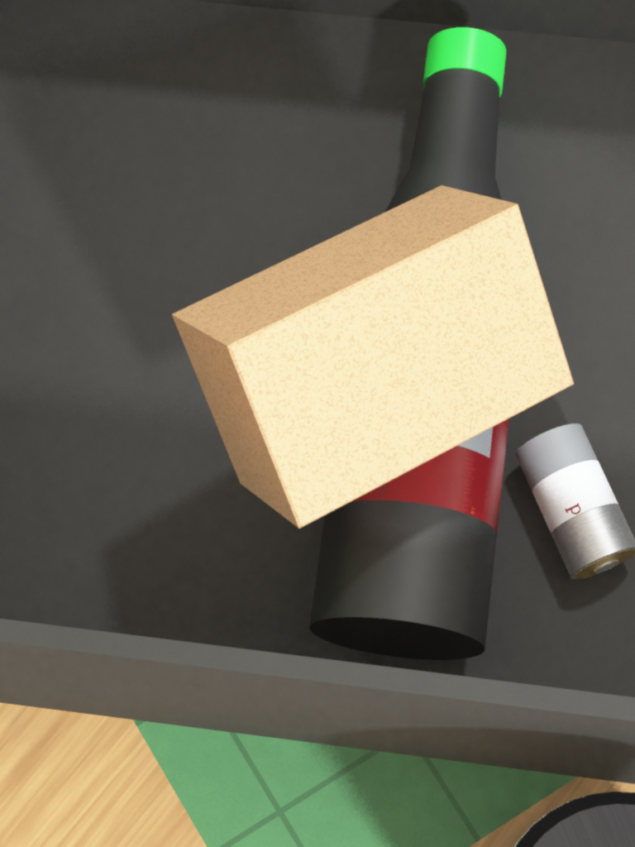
distance between the battery at <576, 501> and the box at <375, 350>: 12.3cm.
the box at <375, 350> z-depth: 51.3cm.
the point at <629, 119> camera distance: 67.5cm.
depth of the battery at <576, 501>: 59.8cm.
the point at <181, 78> depth estimate: 68.8cm.
distance the point at <629, 119> to the point at <510, 54>: 5.5cm.
the point at <125, 780> observed depth: 60.0cm.
